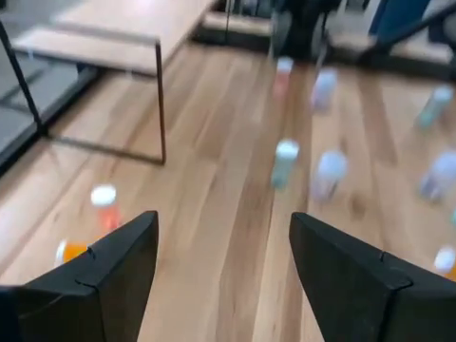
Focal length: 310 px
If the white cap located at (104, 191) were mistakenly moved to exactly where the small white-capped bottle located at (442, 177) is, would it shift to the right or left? right
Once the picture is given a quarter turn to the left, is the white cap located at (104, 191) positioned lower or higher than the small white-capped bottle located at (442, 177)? lower
